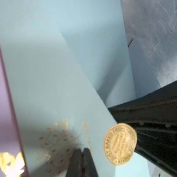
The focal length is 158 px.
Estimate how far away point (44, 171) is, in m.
0.088
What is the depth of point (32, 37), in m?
0.089
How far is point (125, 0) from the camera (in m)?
0.157
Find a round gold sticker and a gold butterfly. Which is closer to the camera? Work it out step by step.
Round gold sticker: pixel (120, 143), depth ≈ 11.2 cm
Gold butterfly: pixel (10, 172), depth ≈ 8.3 cm
Comparison: 8.3 < 11.2
Closer: gold butterfly
